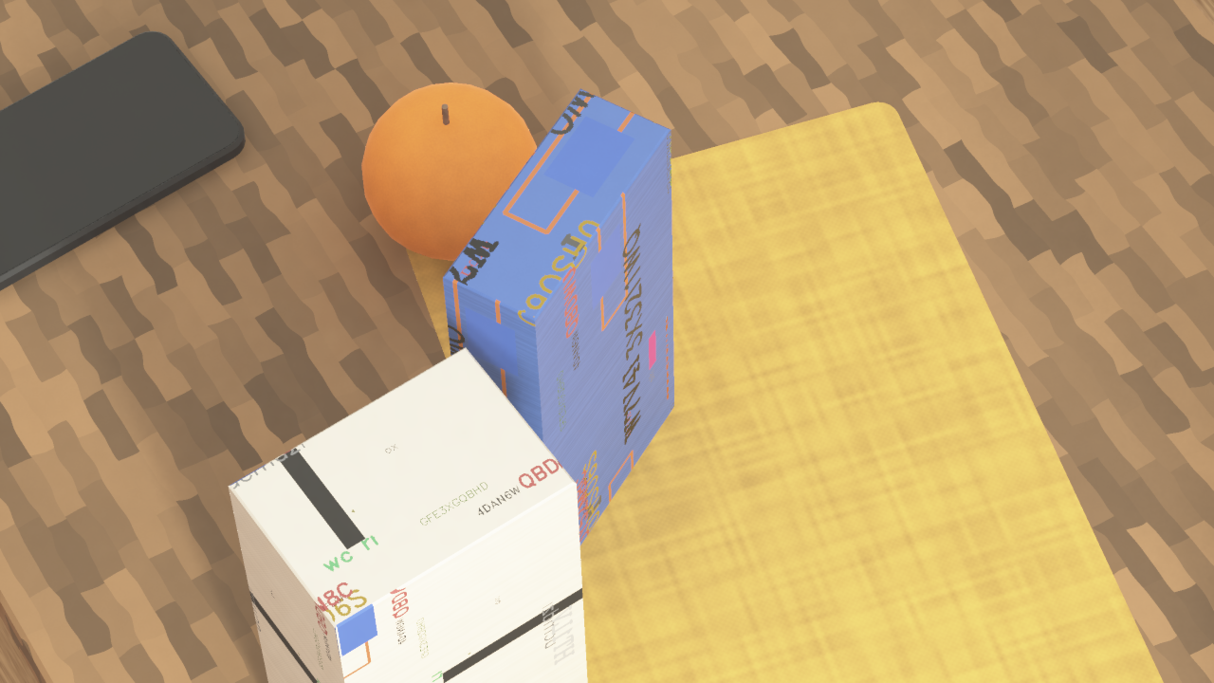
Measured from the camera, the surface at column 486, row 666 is 4.2 feet away.
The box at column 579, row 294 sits 4.2 feet from the camera.
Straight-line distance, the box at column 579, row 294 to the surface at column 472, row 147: 0.6 feet.
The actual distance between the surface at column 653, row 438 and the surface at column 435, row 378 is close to 0.7 feet.
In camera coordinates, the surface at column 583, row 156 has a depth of 4.2 feet.
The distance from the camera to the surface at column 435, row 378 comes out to 4.1 feet.
